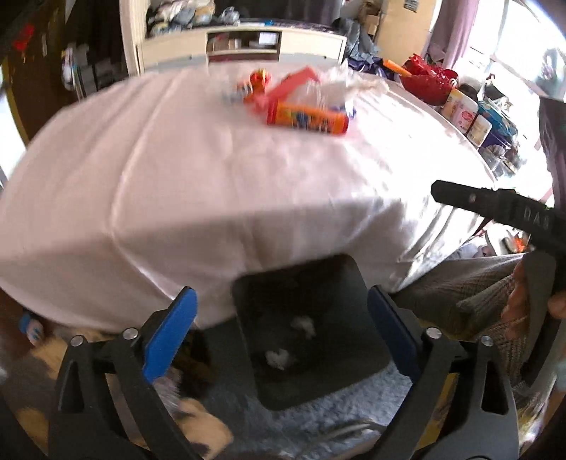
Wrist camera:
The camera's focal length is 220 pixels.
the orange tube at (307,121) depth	9.3 in
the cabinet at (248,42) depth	46.6 in
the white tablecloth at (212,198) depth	6.8 in
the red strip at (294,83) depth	9.7 in
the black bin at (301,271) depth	12.1 in
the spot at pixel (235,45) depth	45.2 in
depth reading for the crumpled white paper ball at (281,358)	9.4 in
